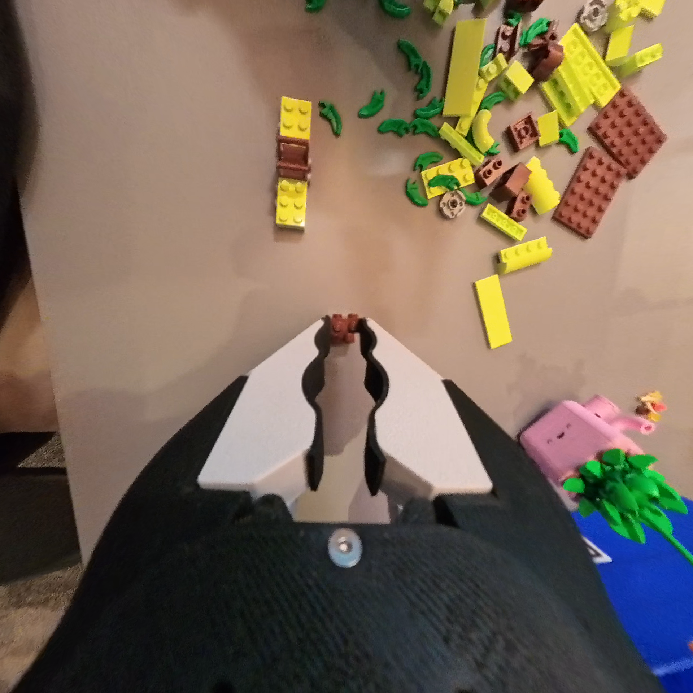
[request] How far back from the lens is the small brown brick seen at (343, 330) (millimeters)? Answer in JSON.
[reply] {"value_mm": 165}
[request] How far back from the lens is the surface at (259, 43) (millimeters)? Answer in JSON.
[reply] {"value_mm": 158}
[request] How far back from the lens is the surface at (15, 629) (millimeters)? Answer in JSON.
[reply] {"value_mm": 912}
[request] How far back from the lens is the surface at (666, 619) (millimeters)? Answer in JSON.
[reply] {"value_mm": 150}
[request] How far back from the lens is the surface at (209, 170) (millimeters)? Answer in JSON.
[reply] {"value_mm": 165}
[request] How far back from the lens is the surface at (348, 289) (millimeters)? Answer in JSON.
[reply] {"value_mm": 186}
